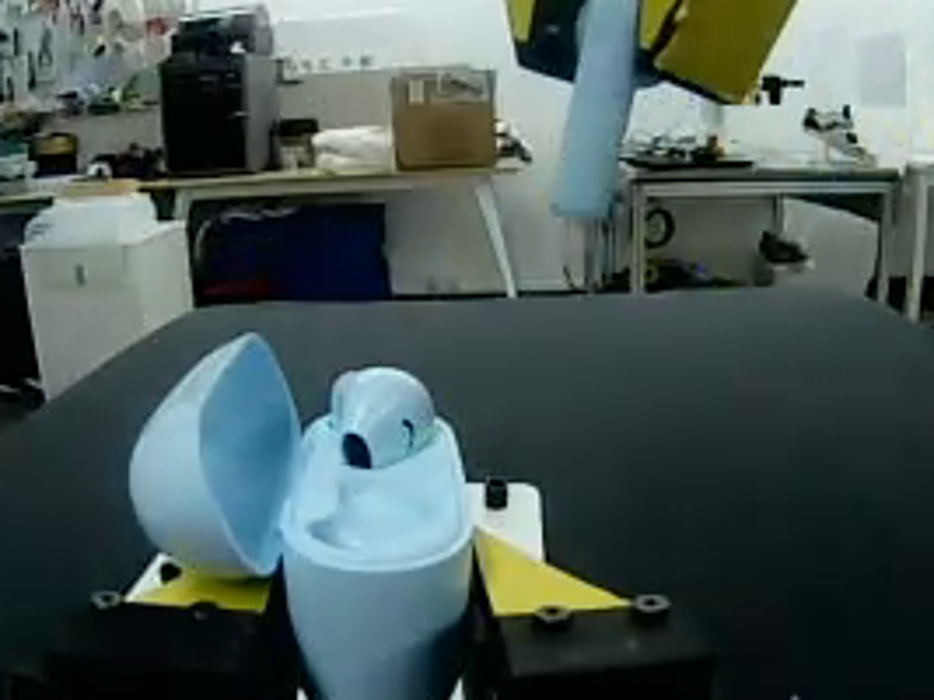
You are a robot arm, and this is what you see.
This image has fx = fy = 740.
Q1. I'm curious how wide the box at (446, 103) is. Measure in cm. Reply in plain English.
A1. In reality, the box at (446, 103) is 34.4 centimeters wide.

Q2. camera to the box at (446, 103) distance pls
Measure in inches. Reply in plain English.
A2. From where the picture was taken, the box at (446, 103) is about 96.3 inches away.

